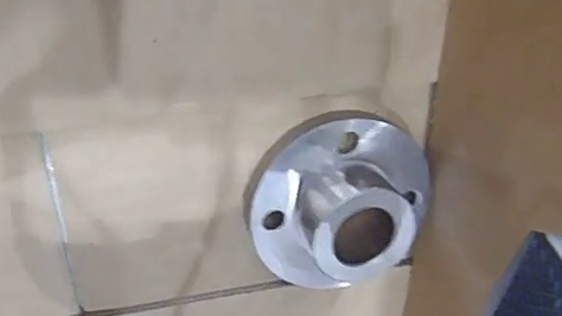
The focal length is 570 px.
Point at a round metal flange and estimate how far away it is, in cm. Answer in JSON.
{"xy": [338, 203], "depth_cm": 16.1}
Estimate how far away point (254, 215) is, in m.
0.173
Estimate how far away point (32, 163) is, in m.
0.154
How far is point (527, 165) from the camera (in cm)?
13.0
